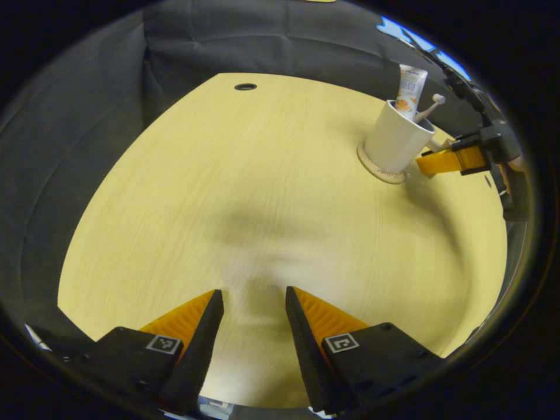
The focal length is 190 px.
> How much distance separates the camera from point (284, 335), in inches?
5.6 inches
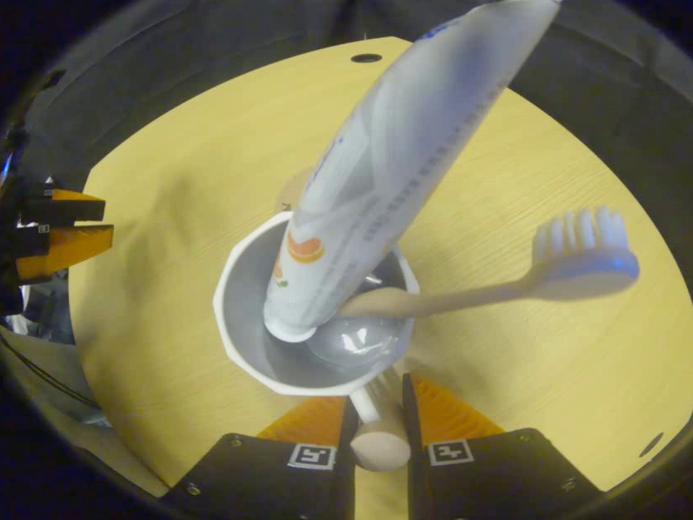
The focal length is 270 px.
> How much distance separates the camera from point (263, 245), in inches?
4.4 inches
